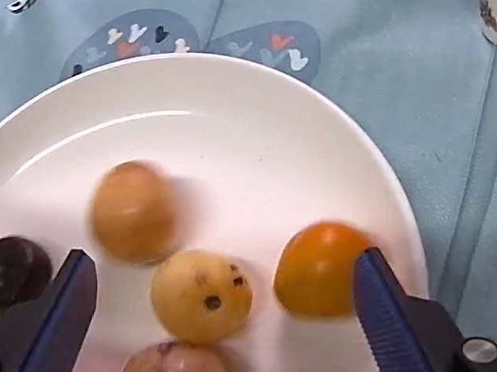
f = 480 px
**If the camera photo were rotated 180 degrees, which side of the yellow-orange tomato seen at x=312, y=281 would the small yellow fruit seen at x=200, y=292 appear on: right or left?**
Right

**Which direction, right or left, is a sideways-moving arm going if it passes over the small yellow fruit seen at x=200, y=292 before the yellow-orange tomato seen at x=312, y=281?**
Right

